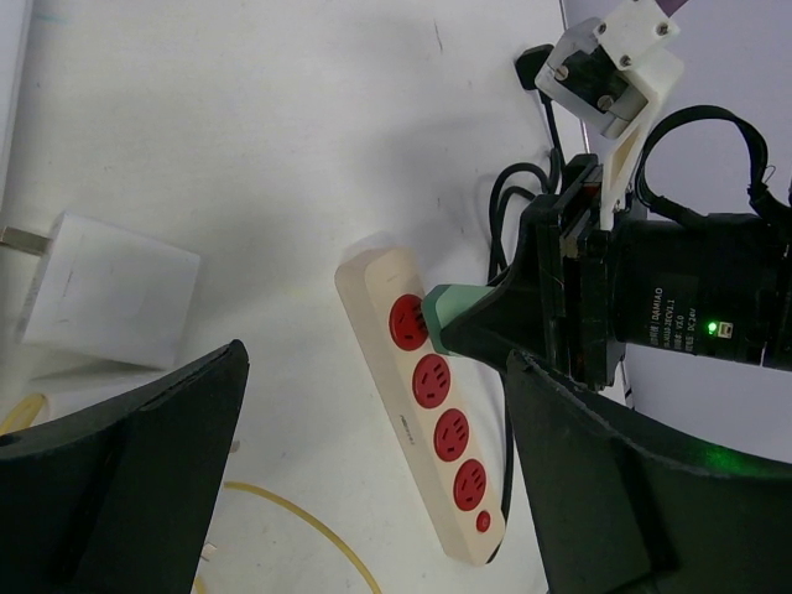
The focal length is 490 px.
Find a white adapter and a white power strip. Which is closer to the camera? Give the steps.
White adapter: at (111, 291), depth ≈ 19.4 cm
White power strip: at (380, 290), depth ≈ 30.1 cm
Depths: 19.4 < 30.1
Closer: white adapter
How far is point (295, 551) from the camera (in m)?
0.28
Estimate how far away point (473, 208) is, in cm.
41.7
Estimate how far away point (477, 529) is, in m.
0.36
